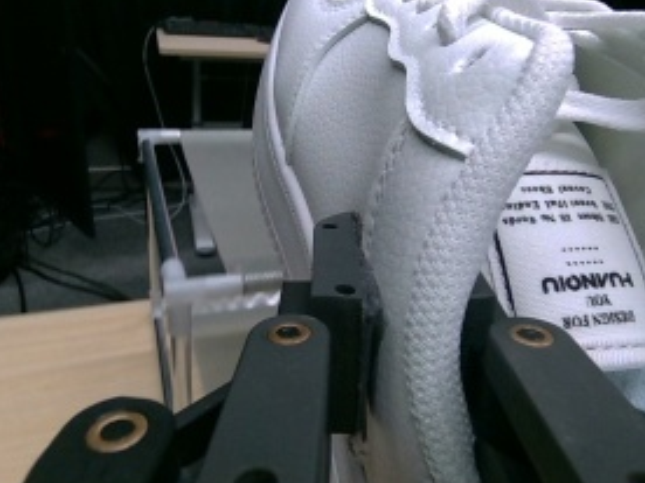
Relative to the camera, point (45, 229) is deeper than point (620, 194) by 1.799 meters.
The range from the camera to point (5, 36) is 1.704 meters.
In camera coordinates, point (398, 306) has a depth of 0.078 meters.
